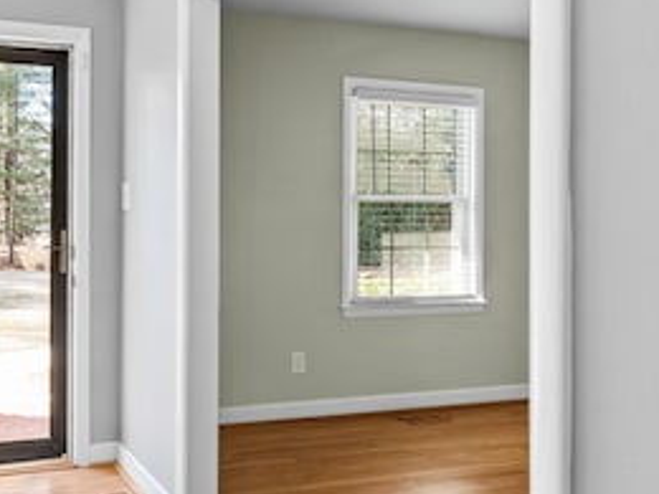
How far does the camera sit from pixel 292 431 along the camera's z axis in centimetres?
455

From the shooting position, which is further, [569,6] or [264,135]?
[264,135]

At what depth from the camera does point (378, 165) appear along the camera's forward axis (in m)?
5.19

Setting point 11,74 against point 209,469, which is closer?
point 209,469

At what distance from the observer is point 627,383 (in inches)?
45.8

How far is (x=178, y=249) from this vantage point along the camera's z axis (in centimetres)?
292

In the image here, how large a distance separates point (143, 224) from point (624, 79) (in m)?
2.60

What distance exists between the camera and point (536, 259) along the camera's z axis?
1.28 meters

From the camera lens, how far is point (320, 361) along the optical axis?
4.96 m

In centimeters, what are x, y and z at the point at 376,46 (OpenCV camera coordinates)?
(28, -136, 510)

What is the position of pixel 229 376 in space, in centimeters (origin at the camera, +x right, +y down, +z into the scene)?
(-64, 80, 462)

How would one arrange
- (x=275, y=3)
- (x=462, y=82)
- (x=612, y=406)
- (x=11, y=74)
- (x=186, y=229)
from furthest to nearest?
(x=462, y=82)
(x=275, y=3)
(x=11, y=74)
(x=186, y=229)
(x=612, y=406)

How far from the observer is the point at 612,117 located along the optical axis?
1161 millimetres

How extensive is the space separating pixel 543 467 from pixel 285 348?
11.9ft

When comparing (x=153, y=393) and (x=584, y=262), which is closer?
(x=584, y=262)

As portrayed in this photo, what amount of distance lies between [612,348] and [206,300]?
1.92 metres

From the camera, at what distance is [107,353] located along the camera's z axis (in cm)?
370

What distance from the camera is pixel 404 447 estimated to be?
14.3ft

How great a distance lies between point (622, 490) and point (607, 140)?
1.63 feet

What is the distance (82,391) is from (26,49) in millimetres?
1790

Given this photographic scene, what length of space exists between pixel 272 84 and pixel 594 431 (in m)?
3.83

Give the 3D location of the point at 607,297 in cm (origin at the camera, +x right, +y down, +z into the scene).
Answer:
(38, 7, 118)

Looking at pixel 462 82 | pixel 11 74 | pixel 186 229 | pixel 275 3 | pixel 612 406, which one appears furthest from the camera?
pixel 462 82
